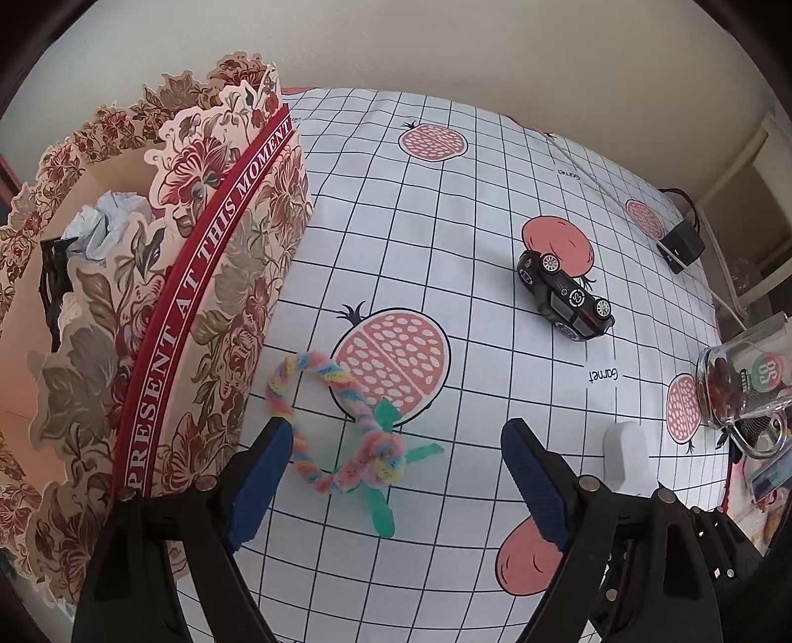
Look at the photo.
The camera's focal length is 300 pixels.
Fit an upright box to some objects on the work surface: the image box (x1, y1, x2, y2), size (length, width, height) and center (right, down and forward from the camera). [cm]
pastel pipe cleaner ring: [265, 351, 444, 537]; [9.0, 5.6, 4.1]; [-2.5, 5.2, 12.7] cm
black toy car: [517, 250, 615, 341]; [7.0, 2.7, 3.2]; [9.9, -1.1, 16.9] cm

